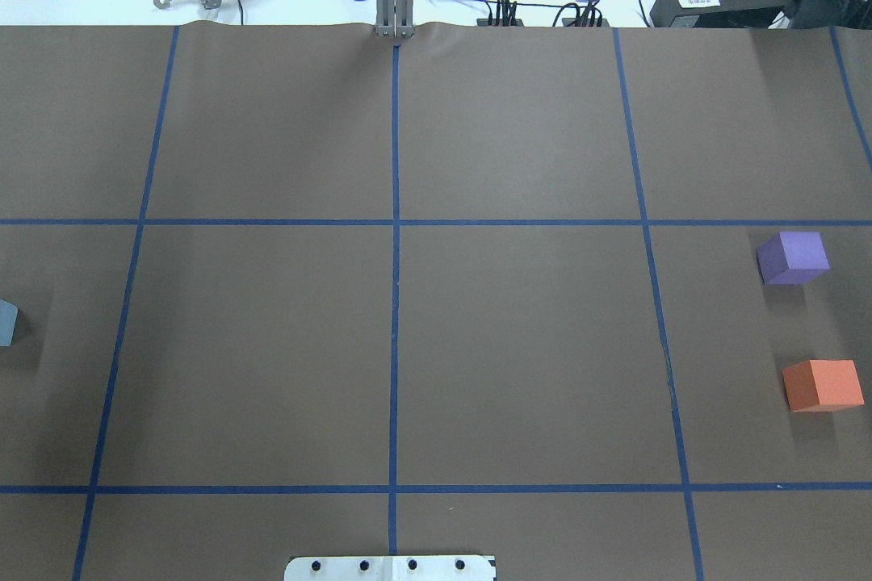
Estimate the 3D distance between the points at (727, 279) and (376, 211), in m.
0.554
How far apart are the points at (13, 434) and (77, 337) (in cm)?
15.0
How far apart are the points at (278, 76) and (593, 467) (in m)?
0.818
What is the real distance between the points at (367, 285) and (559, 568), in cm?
46.8
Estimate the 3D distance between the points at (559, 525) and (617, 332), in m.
0.288
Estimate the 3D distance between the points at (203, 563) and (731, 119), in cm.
107.7
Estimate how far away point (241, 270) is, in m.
0.866
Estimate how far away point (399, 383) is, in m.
0.811
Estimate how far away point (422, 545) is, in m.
0.735
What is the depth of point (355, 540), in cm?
73.8
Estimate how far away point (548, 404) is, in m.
0.802
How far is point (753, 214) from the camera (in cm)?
91.2
